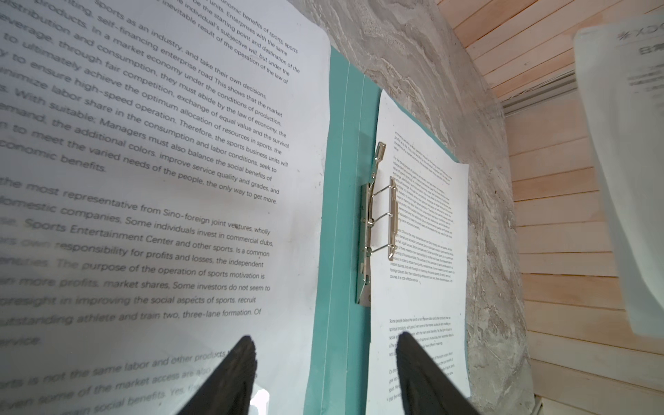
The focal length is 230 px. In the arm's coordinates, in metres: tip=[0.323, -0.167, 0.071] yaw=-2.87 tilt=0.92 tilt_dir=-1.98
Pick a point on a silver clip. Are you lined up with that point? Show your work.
Silver clip: pixel (367, 221)
Where the gripper would land, going straight down: (260, 322)
Gap right in the picture ≈ 0.090 m
Gap up in the picture ≈ 0.064 m
Picture right, in the arm's axes = (cos(yaw), sin(yaw)) = (cos(-2.87), sin(-2.87)) = (-0.963, -0.268)
Picture up, in the arm's axes = (-sin(yaw), cos(yaw)) = (0.268, -0.963)
Move = gap right * picture right + gap up * picture up = 0.090 * (-0.963, -0.268) + 0.064 * (0.268, -0.963) = (-0.070, -0.086) m
Target = tip + move = (0.323, -0.167) + (-0.070, -0.086) = (0.253, -0.253) m
Length of the move = sqrt((-0.070)^2 + (-0.086)^2) = 0.111 m
Lined up (within 0.02 m)? 0.111 >= 0.02, so no
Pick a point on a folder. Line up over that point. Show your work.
Folder: pixel (340, 348)
Where the gripper would land, going straight down: (260, 322)
Gap right in the picture ≈ 0.064 m
Gap up in the picture ≈ -0.026 m
Picture right, in the arm's axes = (cos(yaw), sin(yaw)) = (cos(-2.87), sin(-2.87)) = (-0.963, -0.268)
Picture up, in the arm's axes = (-sin(yaw), cos(yaw)) = (0.268, -0.963)
Move = gap right * picture right + gap up * picture up = 0.064 * (-0.963, -0.268) + (-0.026) * (0.268, -0.963) = (-0.069, 0.008) m
Target = tip + move = (0.323, -0.167) + (-0.069, 0.008) = (0.254, -0.159) m
Length of the move = sqrt((-0.069)^2 + 0.008^2) = 0.069 m
Already lined up (within 0.02 m)? 0.069 >= 0.02, so no
